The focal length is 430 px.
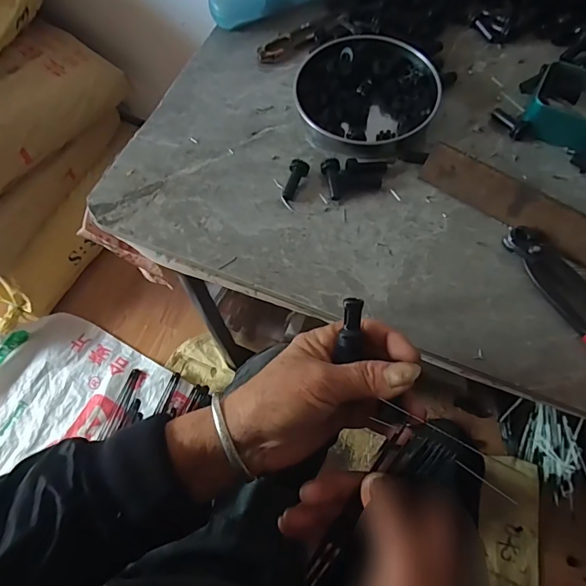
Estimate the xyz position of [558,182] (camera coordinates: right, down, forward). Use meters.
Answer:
(0.250, -0.104, 0.406)

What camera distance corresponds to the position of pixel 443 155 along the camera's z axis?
0.395 meters

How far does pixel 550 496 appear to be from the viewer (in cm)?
96.8

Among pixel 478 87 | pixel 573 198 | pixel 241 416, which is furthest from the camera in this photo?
pixel 478 87

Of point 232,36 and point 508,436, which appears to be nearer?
point 232,36

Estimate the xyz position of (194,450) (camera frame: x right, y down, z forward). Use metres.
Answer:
(-0.058, 0.093, 0.253)

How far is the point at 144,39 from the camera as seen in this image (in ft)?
3.738

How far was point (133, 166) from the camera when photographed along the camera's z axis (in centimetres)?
42.0

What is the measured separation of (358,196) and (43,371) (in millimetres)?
1057

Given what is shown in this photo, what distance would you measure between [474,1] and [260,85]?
27.7 cm

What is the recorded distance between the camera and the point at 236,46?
49.2 cm

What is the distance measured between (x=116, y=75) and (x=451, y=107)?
3.162 ft

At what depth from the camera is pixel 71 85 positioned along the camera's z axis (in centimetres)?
102.6

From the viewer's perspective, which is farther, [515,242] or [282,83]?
[282,83]

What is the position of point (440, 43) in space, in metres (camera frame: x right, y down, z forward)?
(0.164, -0.279, 0.482)

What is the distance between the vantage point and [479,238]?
382mm

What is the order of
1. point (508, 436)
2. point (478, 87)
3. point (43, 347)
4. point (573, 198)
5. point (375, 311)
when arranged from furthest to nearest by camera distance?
point (43, 347) > point (508, 436) > point (478, 87) > point (573, 198) > point (375, 311)

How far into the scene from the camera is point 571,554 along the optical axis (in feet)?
3.150

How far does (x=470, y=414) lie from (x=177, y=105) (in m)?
0.948

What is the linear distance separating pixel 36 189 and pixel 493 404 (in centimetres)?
120.6

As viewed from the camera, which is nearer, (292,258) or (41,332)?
(292,258)

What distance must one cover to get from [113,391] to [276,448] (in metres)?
0.972

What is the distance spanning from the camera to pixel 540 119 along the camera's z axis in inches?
16.33
